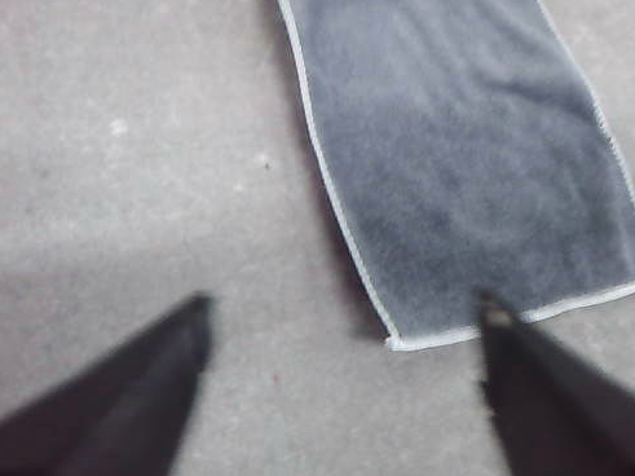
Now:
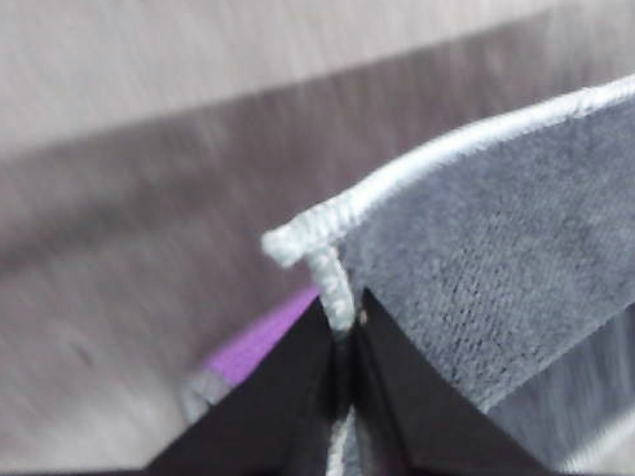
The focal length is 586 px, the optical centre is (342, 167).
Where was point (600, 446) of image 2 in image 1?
[565, 303]
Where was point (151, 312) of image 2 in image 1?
[298, 157]
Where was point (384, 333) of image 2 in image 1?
on the gripper
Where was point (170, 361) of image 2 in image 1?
[304, 179]
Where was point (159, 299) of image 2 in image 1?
[301, 153]
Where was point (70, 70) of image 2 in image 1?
[272, 57]
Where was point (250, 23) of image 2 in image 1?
[353, 48]
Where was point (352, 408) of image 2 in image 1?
on the gripper
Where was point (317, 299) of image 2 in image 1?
on the gripper
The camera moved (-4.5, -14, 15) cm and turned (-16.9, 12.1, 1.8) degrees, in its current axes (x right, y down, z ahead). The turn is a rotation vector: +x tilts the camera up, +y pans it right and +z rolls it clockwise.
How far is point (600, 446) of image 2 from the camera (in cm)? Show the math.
In image 1: (565, 303)
Lens distortion: small
With the camera's turn undone = (565, 303) rotated by (16.9, -12.1, -1.8) degrees = (429, 120)
Disparity in y = 120 - 446 = -326 px
Pixels from centre = 120 - 167 = -47 px
Depth = (focal length * move down - pixels from centre * move ahead) / disparity = (586 * (-14) - (-47) * 15) / (-326) = (-8204 - (-705)) / (-326) = -7499 / (-326) = 23.0 cm
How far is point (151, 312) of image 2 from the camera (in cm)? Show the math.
In image 1: (298, 157)
Lens distortion: small
With the camera's turn undone = (298, 157) rotated by (16.9, -12.1, -1.8) degrees = (160, -23)
Disparity in y = -23 - 312 = -335 px
Pixels from centre = -23 - 167 = -190 px
Depth = (focal length * move down - pixels from centre * move ahead) / disparity = (586 * (-14) - (-190) * 15) / (-335) = (-8204 - (-2850)) / (-335) = -5354 / (-335) = 16.0 cm
